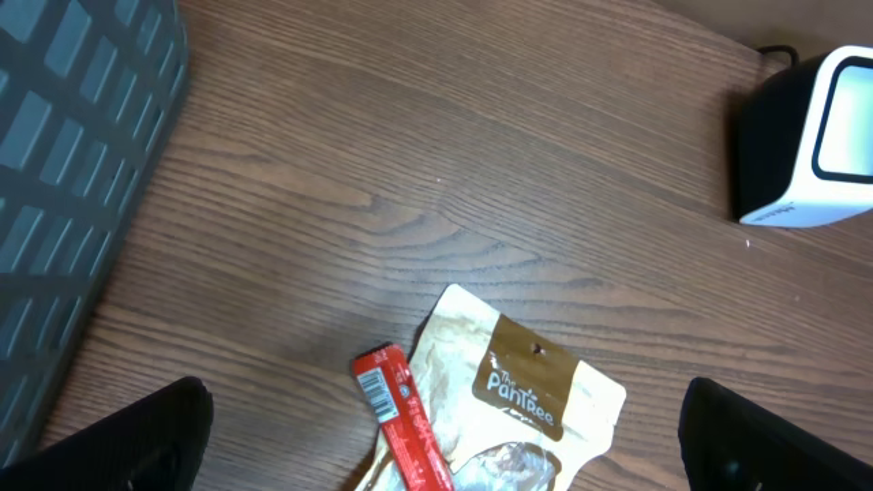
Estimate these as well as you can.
Which way should I jog the tool to line it up with the tan PanTree pouch, left or right? right
Depth to the tan PanTree pouch, please. 11 inches
wrist view, how much up or down to line the jaws with the tan PanTree pouch? 6 inches down
